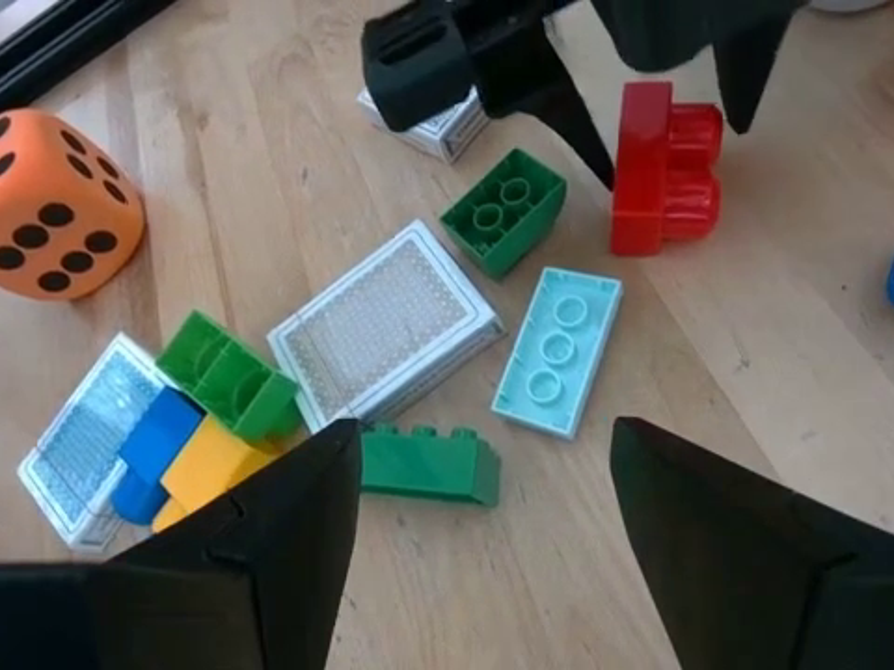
Q1. If I drag the long green brick near (431, 466) straight away from the yellow brick near (215, 462), which way does it move in the image, right or left?
a) right
b) left
A1. a

Q2. Suppose I flip the picture like a mirror. Where does the yellow brick near (215, 462) land relative to the long green brick near (431, 466): left or right?
a) left
b) right
A2. b

